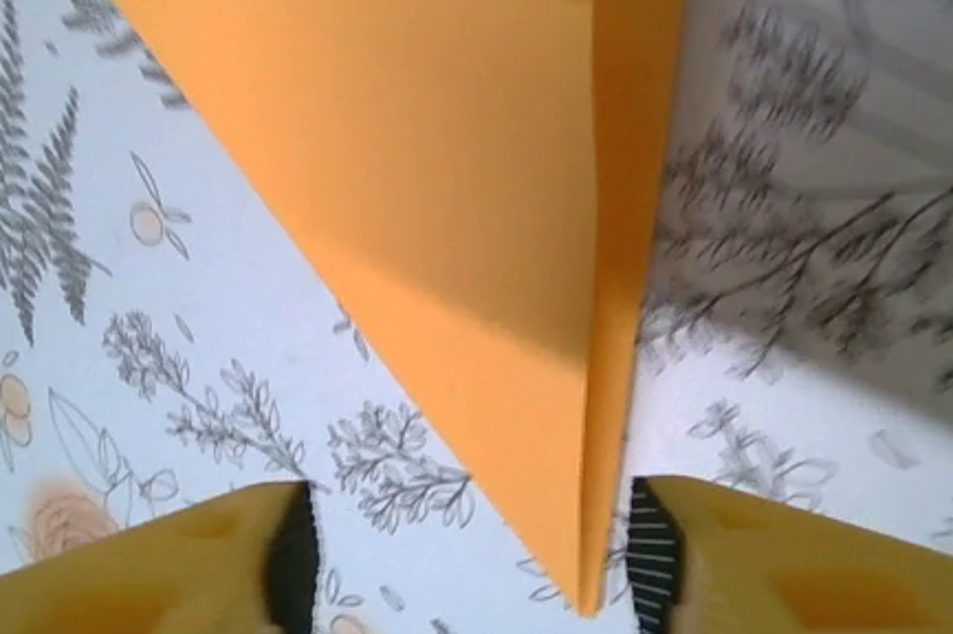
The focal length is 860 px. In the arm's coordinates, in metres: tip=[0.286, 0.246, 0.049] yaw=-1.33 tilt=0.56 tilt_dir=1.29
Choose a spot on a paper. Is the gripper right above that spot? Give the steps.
Paper: pixel (480, 104)
Going straight down, the gripper lands at: (589, 399)
Error right in the image ~ -0.013 m
Error up in the image ~ 0.042 m
Image right, in the arm's axes = (cos(yaw), sin(yaw)) = (cos(-1.33), sin(-1.33)) = (0.238, -0.971)
Image up, in the arm's axes = (-sin(yaw), cos(yaw)) = (0.971, 0.238)
Move = error right * image right + error up * image up = -0.013 * (0.238, -0.971) + 0.042 * (0.971, 0.238) = (0.038, 0.023) m
Target = tip + move = (0.286, 0.246) + (0.038, 0.023) = (0.324, 0.269) m
Length of the move = sqrt(0.038**2 + 0.023**2) = 0.044 m
Lined up (within 0.02 m)? 0.044 >= 0.02, so no
